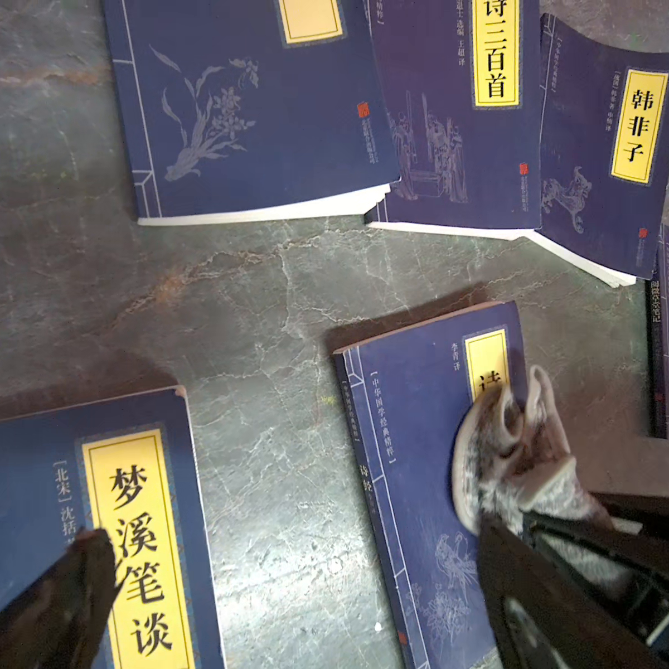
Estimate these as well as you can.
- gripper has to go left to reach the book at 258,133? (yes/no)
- yes
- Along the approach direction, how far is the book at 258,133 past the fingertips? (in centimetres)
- Roughly 14.8 cm ahead of the tips.
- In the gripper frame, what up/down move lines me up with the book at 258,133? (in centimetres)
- You'd move 8.6 cm up.
